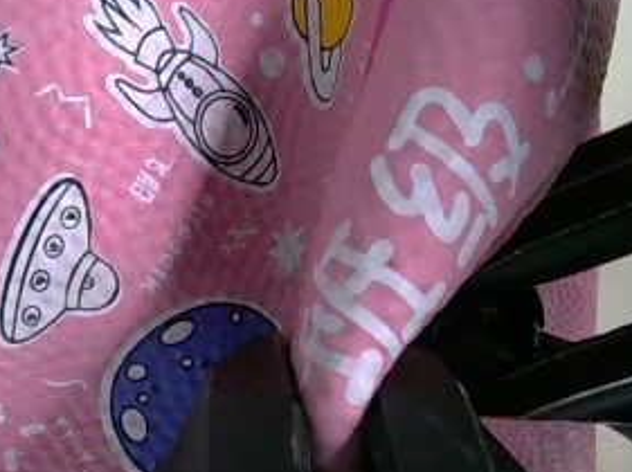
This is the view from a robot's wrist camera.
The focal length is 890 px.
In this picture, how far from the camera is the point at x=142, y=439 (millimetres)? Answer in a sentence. The photo places the point at x=142, y=439 at a depth of 100mm.
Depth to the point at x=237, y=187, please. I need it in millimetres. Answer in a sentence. The point at x=237, y=187 is at a depth of 112mm.
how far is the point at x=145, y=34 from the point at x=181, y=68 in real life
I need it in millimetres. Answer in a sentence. In the real scene, the point at x=181, y=68 and the point at x=145, y=34 are separated by 6mm, point to point.
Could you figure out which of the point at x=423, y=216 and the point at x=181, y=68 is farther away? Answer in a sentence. From the camera's viewpoint, the farther of the point at x=423, y=216 and the point at x=181, y=68 is the point at x=181, y=68.
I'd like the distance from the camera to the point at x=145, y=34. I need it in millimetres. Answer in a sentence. From the viewpoint of this photo, the point at x=145, y=34 is 112mm away.
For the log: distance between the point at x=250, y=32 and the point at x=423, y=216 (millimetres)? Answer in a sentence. A straight line from the point at x=250, y=32 to the point at x=423, y=216 would be 53mm long.
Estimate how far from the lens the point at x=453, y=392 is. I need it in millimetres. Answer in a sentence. The range from the camera to the point at x=453, y=392 is 73mm.
